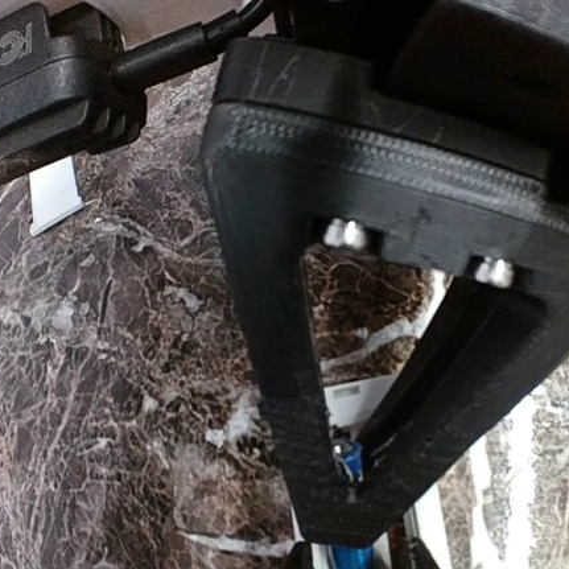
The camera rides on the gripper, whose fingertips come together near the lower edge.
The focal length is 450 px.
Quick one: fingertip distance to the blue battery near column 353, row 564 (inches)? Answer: approximately 0.2 in
